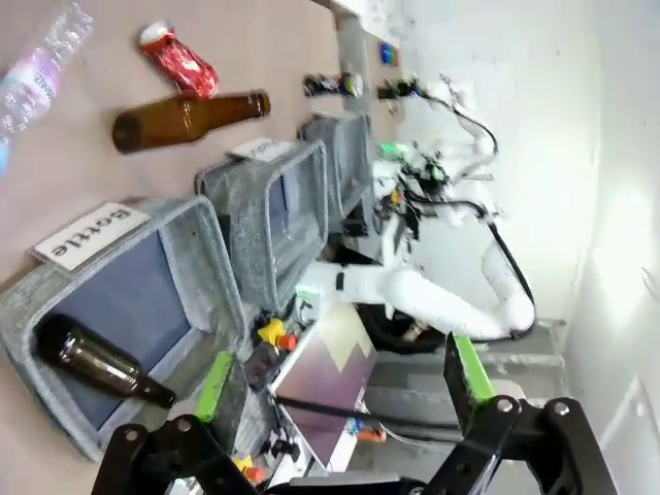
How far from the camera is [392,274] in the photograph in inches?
41.31

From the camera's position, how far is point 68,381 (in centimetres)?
30.7

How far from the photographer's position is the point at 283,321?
1.054 m

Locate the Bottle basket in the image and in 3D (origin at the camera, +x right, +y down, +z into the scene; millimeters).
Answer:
[212, 277], at (-159, 34, 491)

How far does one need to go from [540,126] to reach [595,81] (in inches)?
28.27

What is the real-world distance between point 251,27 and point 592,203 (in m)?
3.582

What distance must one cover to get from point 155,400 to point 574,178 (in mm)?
3710

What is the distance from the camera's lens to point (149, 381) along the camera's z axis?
38.1 centimetres

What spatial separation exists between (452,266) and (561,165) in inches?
62.05

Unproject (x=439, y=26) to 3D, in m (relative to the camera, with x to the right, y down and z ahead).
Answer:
(1.009, -2.085, 2.909)

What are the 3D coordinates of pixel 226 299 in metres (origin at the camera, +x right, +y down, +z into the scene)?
(-0.143, 0.064, 0.500)

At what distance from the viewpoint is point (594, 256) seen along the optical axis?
2928 mm

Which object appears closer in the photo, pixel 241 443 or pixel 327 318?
pixel 241 443

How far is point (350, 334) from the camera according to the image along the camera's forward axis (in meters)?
1.396

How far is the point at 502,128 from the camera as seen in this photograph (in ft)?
10.197

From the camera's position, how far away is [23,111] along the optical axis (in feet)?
0.703

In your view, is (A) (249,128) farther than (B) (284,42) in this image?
No

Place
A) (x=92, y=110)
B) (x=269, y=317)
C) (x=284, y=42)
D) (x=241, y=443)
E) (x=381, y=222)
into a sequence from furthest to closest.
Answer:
(x=381, y=222) > (x=269, y=317) > (x=241, y=443) > (x=284, y=42) > (x=92, y=110)
